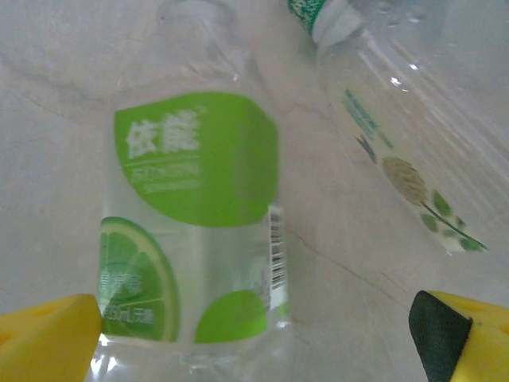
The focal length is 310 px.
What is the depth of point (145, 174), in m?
0.093
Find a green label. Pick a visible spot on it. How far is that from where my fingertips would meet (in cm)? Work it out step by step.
Where the fingertips would meet: pixel (255, 310), depth ~ 9.3 cm
Green label: pixel (196, 153), depth ~ 9.1 cm
Forward = object depth - fingertip depth = 9.1 - 9.3 = -0.2 cm
Right of the fingertips ~ -1.7 cm
Down from the fingertips ~ -4.6 cm
Total distance = sqrt(forward**2 + right**2 + down**2) = sqrt((-0.2)**2 + (-1.7)**2 + (-4.6)**2) = 4.9 cm
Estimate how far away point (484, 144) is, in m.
0.097
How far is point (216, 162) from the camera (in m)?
0.091
